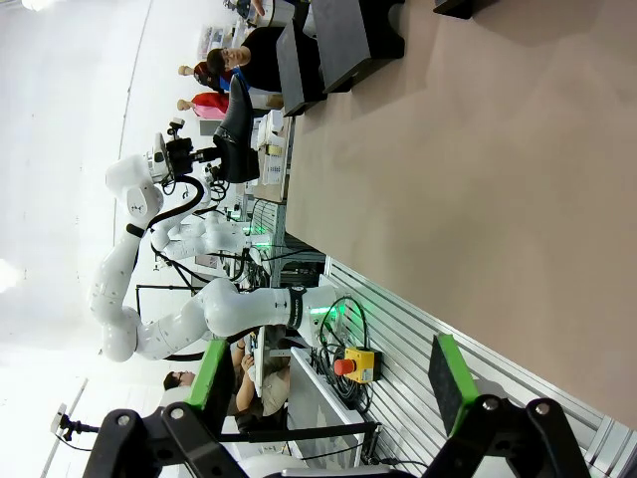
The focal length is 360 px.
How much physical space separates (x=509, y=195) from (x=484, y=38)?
19.6 cm

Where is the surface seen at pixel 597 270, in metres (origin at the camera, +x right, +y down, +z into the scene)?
(0.221, 0.019, 0.226)

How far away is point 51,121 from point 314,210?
500.1cm

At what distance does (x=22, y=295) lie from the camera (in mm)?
3834

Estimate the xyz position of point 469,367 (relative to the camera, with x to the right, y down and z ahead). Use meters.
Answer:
(0.246, 0.200, 0.535)

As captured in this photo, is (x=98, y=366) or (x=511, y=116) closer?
(x=511, y=116)

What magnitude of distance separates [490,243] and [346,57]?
0.422 metres

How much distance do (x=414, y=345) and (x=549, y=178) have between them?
0.492 m

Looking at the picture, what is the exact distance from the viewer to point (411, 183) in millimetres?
506

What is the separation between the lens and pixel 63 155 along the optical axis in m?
3.965

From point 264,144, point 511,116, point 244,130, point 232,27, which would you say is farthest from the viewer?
point 232,27

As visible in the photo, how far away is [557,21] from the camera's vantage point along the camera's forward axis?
0.243 m

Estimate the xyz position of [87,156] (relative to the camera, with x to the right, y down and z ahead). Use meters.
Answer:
(-3.176, -1.218, 4.124)

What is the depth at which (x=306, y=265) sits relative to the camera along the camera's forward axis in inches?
91.55

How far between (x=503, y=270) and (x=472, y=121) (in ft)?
0.579

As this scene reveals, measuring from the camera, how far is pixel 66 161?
3995mm

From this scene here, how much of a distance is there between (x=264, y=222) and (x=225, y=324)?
1.568 metres

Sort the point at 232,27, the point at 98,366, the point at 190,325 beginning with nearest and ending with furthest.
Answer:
the point at 190,325, the point at 98,366, the point at 232,27

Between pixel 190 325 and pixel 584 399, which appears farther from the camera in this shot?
pixel 190 325

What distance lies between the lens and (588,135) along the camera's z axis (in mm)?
233

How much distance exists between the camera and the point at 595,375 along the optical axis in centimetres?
21.3

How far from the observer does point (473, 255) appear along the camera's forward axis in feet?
1.235

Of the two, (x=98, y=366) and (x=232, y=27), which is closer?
(x=98, y=366)
